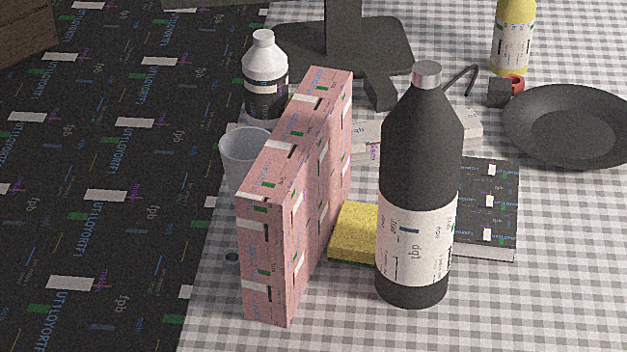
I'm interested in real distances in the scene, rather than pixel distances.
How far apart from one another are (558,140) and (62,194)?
130.0 cm

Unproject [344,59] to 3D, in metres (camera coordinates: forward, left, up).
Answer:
(1.577, -0.049, 0.184)

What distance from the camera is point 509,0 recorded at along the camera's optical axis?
147.9 centimetres

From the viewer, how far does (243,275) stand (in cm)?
112.3

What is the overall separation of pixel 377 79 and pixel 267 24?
10.91 inches

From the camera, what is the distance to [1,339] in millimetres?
1976

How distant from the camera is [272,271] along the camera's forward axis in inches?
43.43

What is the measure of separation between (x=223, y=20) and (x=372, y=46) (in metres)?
1.384

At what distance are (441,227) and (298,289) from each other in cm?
18.9

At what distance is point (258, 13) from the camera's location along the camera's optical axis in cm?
294.8

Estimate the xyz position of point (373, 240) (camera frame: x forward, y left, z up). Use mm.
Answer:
(1235, -74, -80)

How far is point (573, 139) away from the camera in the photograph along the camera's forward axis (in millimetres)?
1422

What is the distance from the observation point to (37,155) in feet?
7.985

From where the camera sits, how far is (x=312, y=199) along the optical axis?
1.152 metres

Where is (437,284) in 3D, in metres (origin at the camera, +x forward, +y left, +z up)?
(1.164, -0.144, -0.127)

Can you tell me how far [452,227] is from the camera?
3.703 feet
